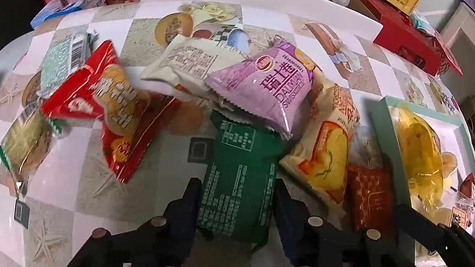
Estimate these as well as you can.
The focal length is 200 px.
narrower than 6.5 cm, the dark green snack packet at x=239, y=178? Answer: yes
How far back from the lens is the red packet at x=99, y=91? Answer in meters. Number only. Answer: 0.093
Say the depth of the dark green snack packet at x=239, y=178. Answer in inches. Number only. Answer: 4.3
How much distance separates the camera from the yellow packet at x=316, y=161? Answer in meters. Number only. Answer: 0.108
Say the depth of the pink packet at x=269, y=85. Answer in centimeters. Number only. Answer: 12.4
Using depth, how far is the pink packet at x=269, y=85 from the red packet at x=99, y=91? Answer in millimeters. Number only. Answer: 102
